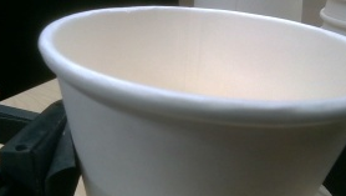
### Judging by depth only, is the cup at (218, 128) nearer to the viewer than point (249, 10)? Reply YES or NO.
YES

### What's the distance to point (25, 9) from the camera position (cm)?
Roughly 98.6 cm

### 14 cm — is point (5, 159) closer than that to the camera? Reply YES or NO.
YES

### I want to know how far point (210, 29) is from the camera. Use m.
Roughly 0.118 m

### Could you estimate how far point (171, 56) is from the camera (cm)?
Roughly 11.8 cm

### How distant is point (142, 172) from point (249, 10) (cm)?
Roughly 14.8 cm

